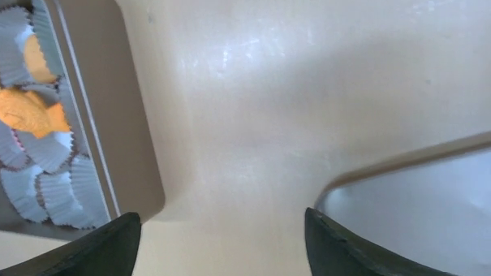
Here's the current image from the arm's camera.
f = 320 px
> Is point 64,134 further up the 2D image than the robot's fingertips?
yes
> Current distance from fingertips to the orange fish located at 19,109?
21.9 cm
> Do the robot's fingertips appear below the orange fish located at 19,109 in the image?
yes
